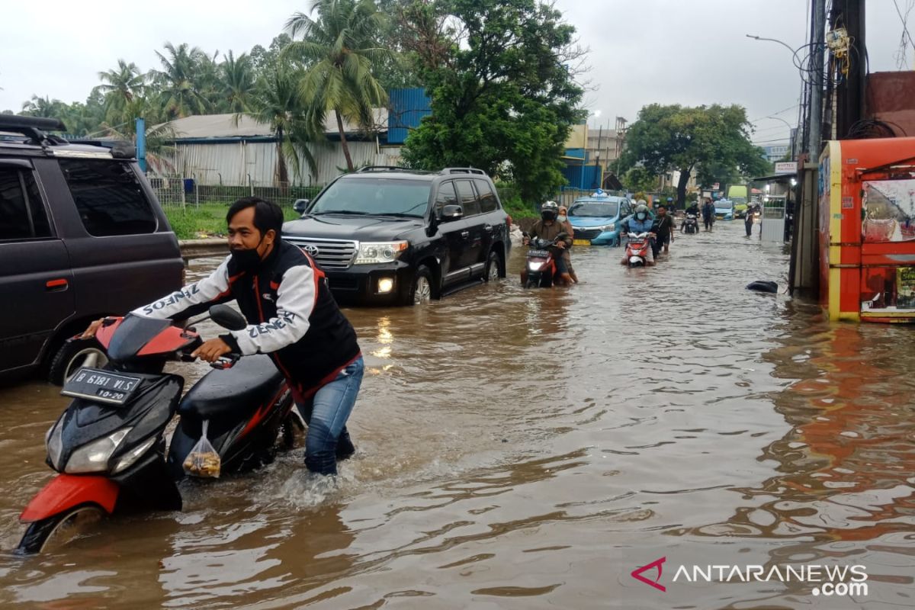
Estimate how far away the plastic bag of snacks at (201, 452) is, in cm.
405.5
